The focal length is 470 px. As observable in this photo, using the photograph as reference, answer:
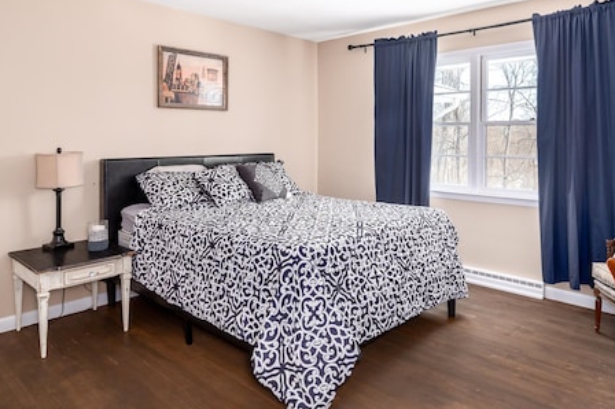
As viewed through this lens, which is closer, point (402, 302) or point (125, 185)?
point (402, 302)

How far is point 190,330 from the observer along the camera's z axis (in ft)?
10.0

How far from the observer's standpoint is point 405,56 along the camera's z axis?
437 cm

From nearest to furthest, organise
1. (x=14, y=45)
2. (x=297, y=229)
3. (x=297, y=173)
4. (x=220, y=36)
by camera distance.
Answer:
(x=297, y=229)
(x=14, y=45)
(x=220, y=36)
(x=297, y=173)

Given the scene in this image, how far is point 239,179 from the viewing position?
4.02 metres

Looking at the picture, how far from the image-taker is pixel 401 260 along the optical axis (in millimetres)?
2879

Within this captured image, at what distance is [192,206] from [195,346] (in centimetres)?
110

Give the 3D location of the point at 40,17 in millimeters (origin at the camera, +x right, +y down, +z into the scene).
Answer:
(-1832, -1294, 3401)

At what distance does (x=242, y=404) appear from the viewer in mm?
2347

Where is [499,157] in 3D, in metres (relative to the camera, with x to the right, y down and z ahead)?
(1.67, -0.41, 3.97)

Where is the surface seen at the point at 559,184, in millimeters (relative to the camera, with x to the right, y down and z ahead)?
(1948, -153, 3490)

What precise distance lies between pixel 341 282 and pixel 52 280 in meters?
1.76

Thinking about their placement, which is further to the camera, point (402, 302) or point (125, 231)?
point (125, 231)

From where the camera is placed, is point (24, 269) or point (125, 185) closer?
point (24, 269)

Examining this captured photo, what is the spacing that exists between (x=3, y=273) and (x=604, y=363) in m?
3.86

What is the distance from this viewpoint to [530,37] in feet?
12.0

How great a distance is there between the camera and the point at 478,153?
4087 millimetres

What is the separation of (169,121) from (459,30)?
8.72 feet

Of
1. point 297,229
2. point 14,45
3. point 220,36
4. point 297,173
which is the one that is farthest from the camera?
point 297,173

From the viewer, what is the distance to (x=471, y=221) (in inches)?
164

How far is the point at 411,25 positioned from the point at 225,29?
69.1 inches

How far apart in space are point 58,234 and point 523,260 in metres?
3.57

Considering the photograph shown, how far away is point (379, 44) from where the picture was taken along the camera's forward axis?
4580 mm
